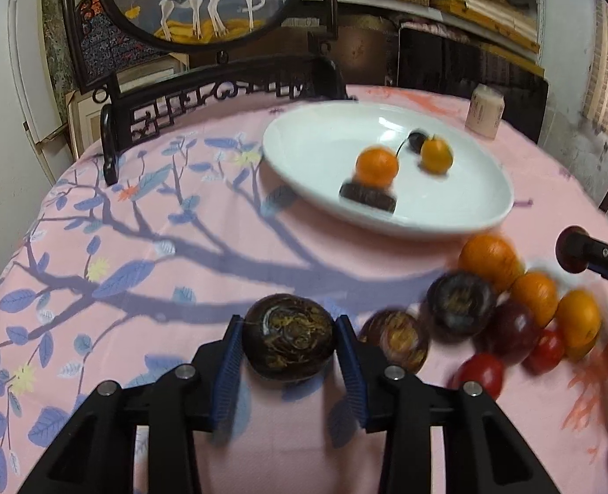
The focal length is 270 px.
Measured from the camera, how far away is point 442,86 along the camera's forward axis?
1915 millimetres

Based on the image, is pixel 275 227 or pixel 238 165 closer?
pixel 275 227

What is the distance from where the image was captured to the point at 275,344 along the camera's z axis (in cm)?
10.2

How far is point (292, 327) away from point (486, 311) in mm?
107

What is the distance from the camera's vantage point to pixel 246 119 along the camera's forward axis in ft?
1.199

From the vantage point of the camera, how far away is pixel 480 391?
0.204 feet

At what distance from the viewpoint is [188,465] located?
0.132 feet

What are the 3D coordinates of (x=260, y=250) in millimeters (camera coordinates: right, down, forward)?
(-31, 3, 188)

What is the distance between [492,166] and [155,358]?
352mm

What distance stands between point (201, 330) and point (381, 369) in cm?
10.8

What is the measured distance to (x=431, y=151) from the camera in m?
0.247

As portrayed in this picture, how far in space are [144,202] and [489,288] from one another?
0.292 meters

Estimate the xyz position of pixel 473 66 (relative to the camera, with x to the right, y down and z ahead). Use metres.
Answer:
(1.376, -1.438, 1.474)

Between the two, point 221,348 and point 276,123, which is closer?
point 221,348

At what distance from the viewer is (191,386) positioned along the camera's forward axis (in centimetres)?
6.8

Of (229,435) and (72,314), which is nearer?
(229,435)

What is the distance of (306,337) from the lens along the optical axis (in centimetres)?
10.5
